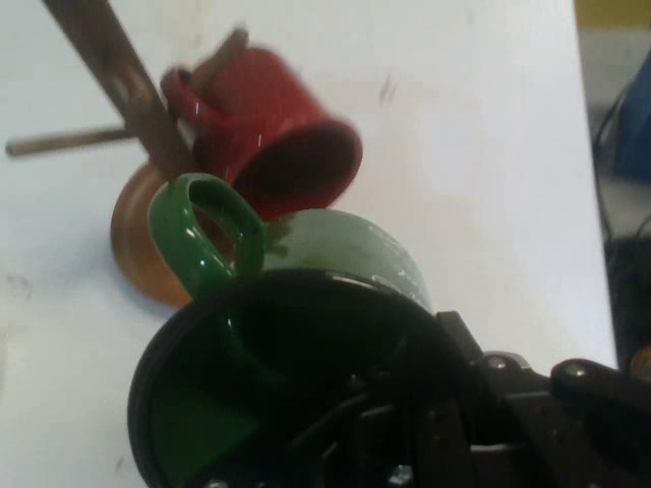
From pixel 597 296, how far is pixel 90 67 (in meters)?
0.347

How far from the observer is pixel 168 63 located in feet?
1.779

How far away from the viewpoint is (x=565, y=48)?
1.684 ft

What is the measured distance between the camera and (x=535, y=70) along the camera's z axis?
50.7 centimetres

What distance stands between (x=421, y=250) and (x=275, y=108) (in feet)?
0.534

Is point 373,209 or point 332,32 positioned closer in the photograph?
point 373,209

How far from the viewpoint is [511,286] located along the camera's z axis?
43.4cm

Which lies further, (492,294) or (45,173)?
(45,173)

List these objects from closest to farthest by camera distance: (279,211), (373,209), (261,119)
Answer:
(261,119) → (279,211) → (373,209)

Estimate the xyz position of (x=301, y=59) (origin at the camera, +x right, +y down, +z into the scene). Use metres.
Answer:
(-0.021, -0.159, 0.532)

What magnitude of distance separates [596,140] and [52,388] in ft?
3.470

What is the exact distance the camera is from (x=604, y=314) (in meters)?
0.420

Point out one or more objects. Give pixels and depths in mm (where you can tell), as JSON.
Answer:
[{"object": "red mug", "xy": [271, 127], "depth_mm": 343}, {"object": "green mug", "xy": [306, 357]}]

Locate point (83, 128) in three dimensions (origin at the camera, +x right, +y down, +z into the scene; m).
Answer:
(-0.203, -0.096, 0.521)

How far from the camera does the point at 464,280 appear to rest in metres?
0.439

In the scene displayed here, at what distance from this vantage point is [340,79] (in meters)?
0.520

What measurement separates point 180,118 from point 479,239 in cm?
23.3

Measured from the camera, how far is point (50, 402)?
429 mm
